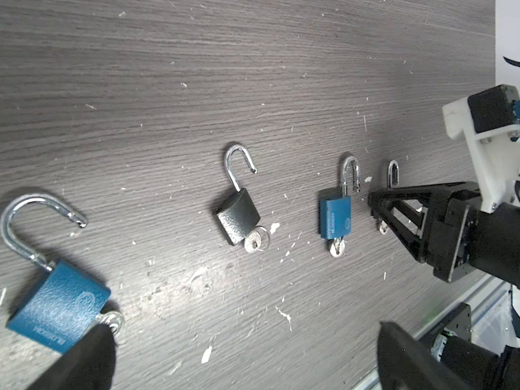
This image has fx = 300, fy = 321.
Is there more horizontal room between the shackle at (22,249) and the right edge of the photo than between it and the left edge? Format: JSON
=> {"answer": "yes"}
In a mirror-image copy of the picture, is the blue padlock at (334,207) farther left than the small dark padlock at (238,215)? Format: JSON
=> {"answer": "yes"}
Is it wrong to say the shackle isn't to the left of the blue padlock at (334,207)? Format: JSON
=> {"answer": "yes"}
